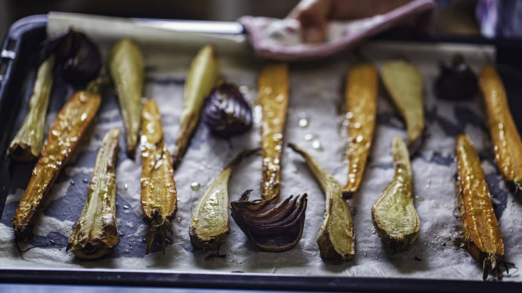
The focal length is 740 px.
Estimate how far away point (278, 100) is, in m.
0.750
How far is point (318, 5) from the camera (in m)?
0.813
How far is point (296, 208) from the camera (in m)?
0.618
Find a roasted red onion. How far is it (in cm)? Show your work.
Pixel: (270, 221)
Edges: (231, 214), (302, 227)
Apparent size = sqrt((302 - 231)**2 + (227 - 214)**2) = 72 px
Real size ~ 6.0 cm
Distance from the camera = focal length * real size / apparent size = 740 * 6.0 / 72 = 61.7 cm
